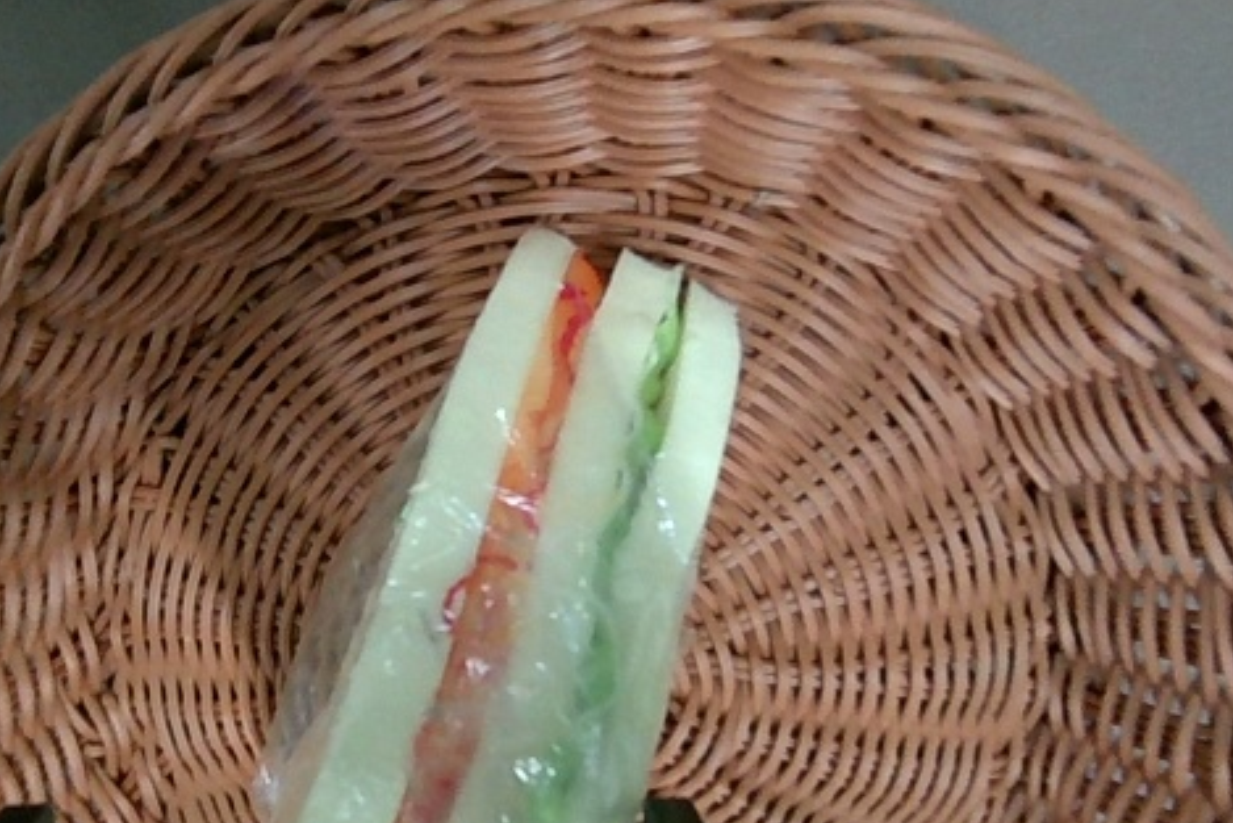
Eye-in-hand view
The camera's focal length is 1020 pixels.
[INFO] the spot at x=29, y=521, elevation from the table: 3 cm.
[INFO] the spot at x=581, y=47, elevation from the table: 5 cm.
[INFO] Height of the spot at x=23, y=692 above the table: 3 cm.
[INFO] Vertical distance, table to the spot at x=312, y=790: 9 cm.
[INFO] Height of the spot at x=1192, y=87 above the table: 0 cm.
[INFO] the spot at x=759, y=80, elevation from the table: 5 cm.
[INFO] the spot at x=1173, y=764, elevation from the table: 4 cm.
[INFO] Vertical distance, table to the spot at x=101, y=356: 3 cm.
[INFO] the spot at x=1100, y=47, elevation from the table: 0 cm.
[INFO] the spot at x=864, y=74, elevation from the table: 6 cm.
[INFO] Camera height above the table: 23 cm.
